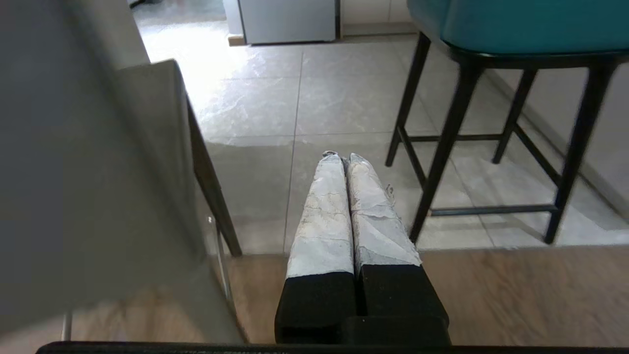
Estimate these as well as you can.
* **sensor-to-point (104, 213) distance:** 20.0cm
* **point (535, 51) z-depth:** 54.6cm
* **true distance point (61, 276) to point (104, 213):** 6.6cm
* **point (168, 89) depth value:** 43.7cm
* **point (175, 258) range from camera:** 25.3cm
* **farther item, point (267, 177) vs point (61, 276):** point (267, 177)
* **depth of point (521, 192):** 106.5cm
